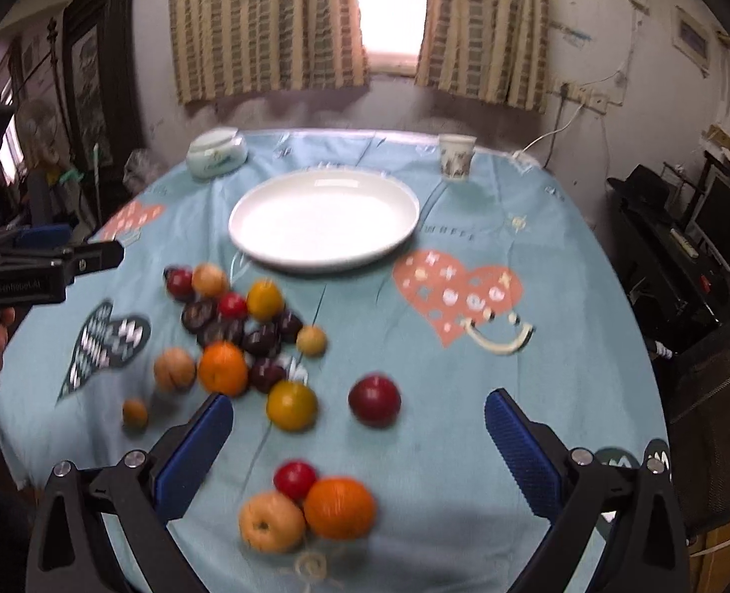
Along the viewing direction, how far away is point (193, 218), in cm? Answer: It's 43.6 cm away.
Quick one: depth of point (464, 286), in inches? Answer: 13.1 in or so.
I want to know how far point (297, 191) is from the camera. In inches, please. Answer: Approximately 18.3 in.
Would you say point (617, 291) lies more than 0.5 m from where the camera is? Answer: No
